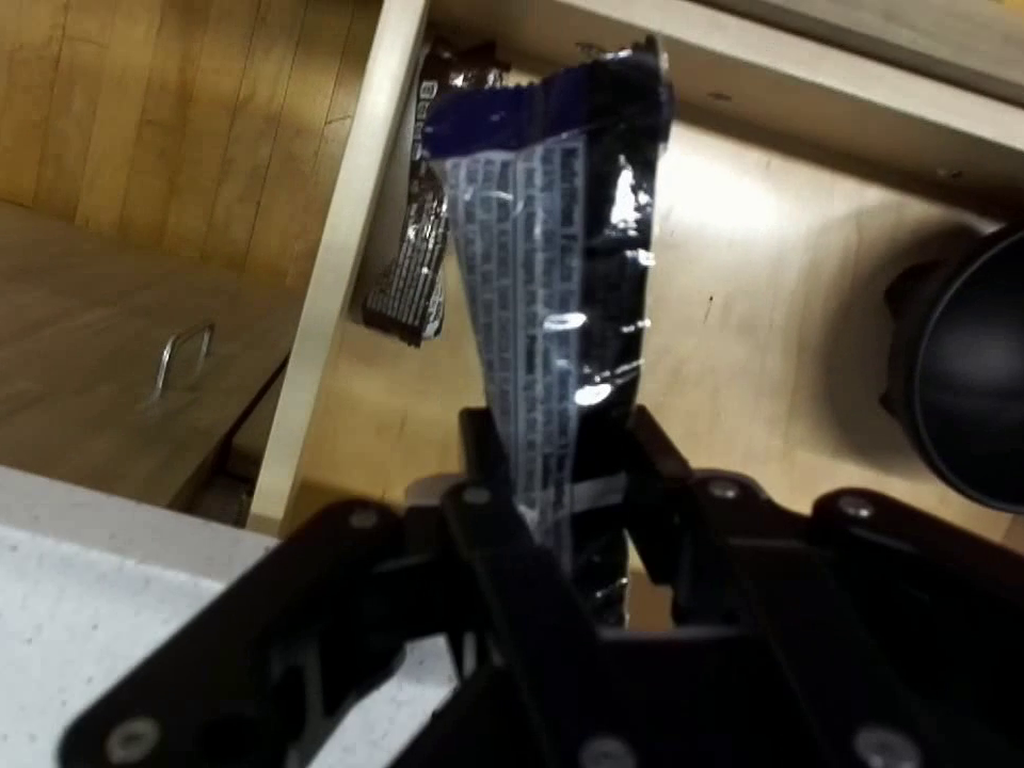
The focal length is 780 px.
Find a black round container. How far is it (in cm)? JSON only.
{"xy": [1005, 367], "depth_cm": 34.2}
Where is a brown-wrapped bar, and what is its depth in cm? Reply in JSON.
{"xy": [408, 271], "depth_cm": 33.7}
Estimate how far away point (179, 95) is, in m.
1.033
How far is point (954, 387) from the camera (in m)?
0.344
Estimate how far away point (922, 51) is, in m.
0.241
